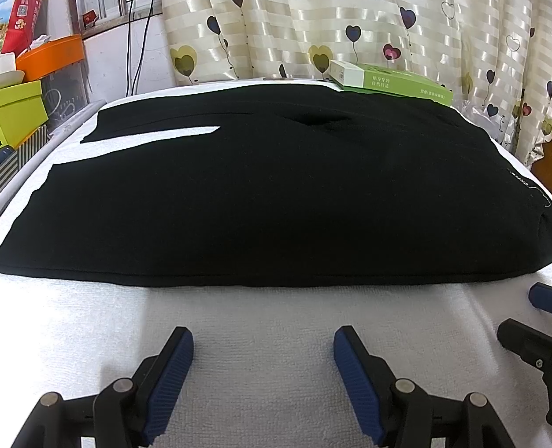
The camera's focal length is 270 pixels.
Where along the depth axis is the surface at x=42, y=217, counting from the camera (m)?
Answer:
Around 0.176 m
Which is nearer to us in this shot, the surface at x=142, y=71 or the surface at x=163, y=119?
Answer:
The surface at x=163, y=119
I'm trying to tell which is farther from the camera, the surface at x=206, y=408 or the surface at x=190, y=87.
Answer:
The surface at x=190, y=87
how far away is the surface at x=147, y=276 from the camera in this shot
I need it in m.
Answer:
Around 0.136 m
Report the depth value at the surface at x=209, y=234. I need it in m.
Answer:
Around 0.158 m
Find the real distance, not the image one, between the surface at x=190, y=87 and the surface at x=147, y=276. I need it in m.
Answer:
Around 0.456 m
